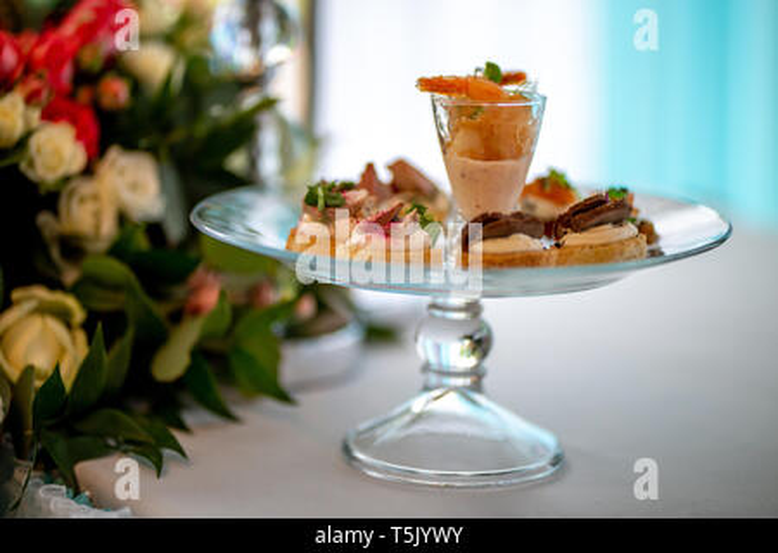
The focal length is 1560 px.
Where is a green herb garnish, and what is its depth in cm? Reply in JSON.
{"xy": [327, 194], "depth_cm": 80.7}
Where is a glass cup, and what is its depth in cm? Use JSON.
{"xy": [488, 149], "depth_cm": 79.3}
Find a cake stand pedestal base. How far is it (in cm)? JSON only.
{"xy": [453, 417], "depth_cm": 82.2}
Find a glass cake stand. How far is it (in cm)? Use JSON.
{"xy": [452, 339], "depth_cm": 80.6}
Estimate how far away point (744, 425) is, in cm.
86.7
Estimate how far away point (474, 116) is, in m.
0.79
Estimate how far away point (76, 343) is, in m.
0.84
